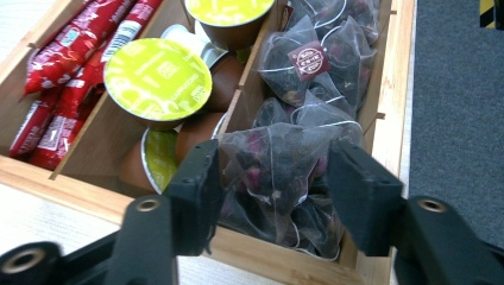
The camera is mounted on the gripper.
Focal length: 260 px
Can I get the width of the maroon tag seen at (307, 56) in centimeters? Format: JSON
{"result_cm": 1.9}

